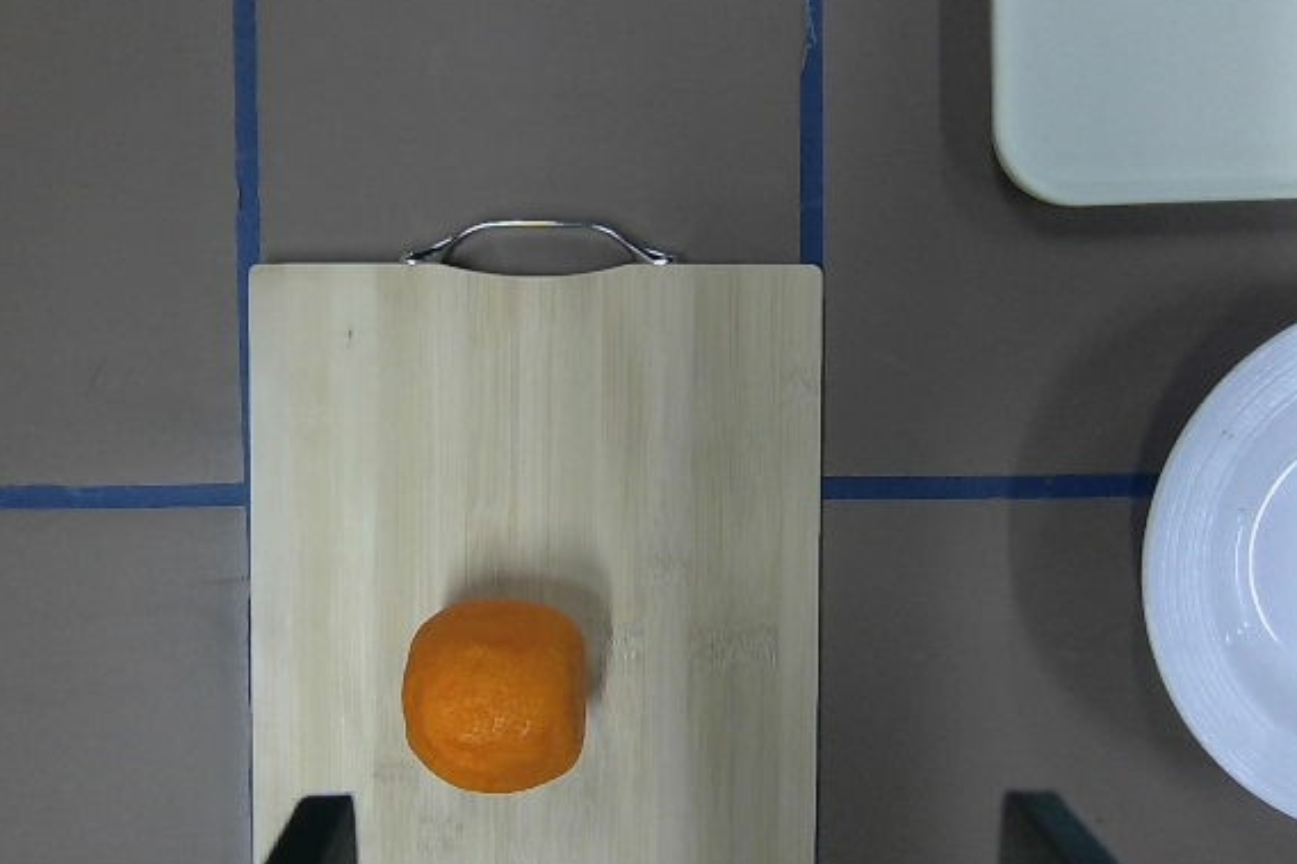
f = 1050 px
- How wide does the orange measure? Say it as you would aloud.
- Seven centimetres.
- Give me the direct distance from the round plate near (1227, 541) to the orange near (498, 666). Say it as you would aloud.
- Thirty centimetres.
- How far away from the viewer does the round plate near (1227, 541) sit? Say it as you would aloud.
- Forty-three centimetres.
